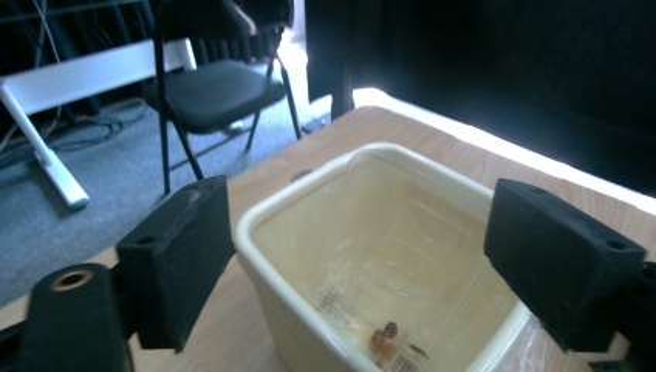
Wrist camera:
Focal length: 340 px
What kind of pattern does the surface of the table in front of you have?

Woodgrain

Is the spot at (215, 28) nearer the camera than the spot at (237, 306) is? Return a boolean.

False

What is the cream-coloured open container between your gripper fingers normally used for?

Holding or storing things

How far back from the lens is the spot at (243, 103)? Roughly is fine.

41 inches.

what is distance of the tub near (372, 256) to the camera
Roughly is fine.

13 inches.

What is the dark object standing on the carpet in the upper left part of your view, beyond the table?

It is a black folding chair.

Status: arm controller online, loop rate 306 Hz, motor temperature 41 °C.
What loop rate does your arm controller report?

306 Hz

